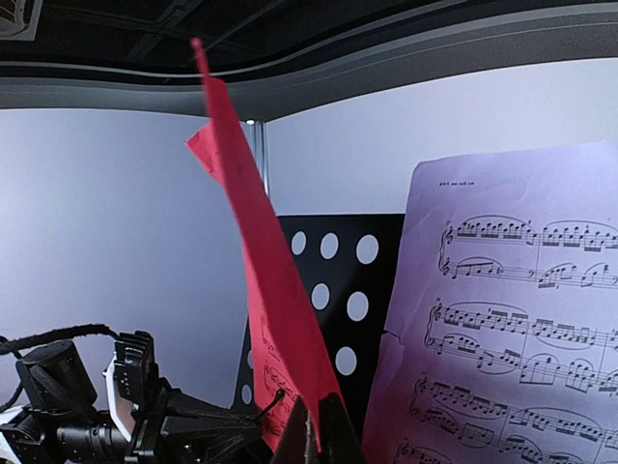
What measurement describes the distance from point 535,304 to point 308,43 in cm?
276.8

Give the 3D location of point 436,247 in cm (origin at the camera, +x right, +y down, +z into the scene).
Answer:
(7.5, 1.1, 19.0)

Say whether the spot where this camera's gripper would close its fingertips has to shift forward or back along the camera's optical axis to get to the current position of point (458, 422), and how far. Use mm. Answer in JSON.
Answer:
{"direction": "forward", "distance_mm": 58}

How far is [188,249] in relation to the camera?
74.3 centimetres

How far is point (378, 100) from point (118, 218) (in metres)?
0.605

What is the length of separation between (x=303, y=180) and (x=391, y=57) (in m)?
2.062

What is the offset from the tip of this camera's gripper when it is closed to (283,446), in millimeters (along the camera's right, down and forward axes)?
(-9, -6, -29)

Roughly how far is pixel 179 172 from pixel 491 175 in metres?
0.697

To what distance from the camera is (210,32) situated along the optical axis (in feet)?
8.237

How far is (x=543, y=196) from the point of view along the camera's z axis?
0.143 metres

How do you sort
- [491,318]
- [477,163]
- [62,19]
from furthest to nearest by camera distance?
[62,19] > [477,163] > [491,318]

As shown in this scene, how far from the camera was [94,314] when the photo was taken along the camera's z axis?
0.563 metres

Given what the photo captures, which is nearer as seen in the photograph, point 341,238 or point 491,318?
point 491,318

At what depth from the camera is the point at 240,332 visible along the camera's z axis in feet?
2.829

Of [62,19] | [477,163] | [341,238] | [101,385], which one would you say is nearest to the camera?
[477,163]

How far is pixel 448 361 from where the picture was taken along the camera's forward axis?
0.167 m

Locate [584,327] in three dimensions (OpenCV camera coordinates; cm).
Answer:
(12.8, 4.6, 11.3)

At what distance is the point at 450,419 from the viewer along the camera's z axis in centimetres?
15.4

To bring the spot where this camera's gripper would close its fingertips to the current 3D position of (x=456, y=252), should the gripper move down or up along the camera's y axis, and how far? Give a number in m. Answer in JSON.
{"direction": "up", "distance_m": 0.041}

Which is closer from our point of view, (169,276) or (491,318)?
(491,318)

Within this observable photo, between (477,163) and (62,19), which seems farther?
(62,19)

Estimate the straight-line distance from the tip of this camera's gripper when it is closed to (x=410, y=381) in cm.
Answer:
11.3

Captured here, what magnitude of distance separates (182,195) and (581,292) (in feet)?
2.485

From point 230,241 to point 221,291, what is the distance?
0.133 m

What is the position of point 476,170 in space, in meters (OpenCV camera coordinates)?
(0.097, -0.035, 0.176)

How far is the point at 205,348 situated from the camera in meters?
0.774

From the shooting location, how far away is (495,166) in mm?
167
